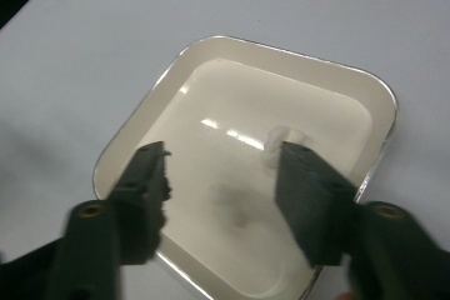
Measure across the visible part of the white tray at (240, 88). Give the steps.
Physical size ≈ 15.4 cm
Opposite edges: (179, 270), (296, 54)
Size in pixels = √((296 - 179)² + (270 - 54)²) = 246 px
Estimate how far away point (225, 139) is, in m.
0.185
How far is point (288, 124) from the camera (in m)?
0.175
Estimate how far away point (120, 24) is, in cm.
29.1
